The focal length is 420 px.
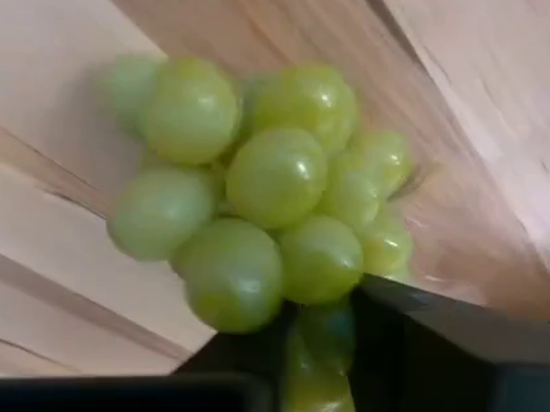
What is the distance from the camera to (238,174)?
80mm

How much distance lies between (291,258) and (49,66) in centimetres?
7.3

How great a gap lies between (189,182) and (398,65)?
0.061 m

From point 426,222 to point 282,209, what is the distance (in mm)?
80

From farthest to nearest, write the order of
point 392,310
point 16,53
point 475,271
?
1. point 475,271
2. point 16,53
3. point 392,310

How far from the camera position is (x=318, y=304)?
0.087m

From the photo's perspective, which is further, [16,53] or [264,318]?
[16,53]

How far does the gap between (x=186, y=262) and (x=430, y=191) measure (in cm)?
8.6

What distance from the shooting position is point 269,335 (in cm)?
6.8

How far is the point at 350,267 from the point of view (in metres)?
0.084

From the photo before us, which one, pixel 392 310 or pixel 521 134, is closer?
pixel 392 310

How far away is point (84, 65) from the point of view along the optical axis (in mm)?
99

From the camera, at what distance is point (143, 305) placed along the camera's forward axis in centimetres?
15.8

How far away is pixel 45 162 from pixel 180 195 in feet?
0.185

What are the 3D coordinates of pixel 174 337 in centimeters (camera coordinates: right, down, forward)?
(-4.2, 5.5, 17.1)

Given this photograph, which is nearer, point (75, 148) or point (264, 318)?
point (264, 318)

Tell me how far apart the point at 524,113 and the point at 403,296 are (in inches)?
3.01

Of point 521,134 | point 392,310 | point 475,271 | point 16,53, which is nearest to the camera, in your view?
point 392,310

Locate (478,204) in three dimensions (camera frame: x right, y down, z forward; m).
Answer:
(0.068, -0.001, 0.140)

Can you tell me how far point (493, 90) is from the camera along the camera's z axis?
4.47 inches

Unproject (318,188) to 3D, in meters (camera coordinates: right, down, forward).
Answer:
(0.008, -0.003, 0.081)

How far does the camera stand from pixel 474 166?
0.130 metres

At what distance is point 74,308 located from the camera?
0.153 metres
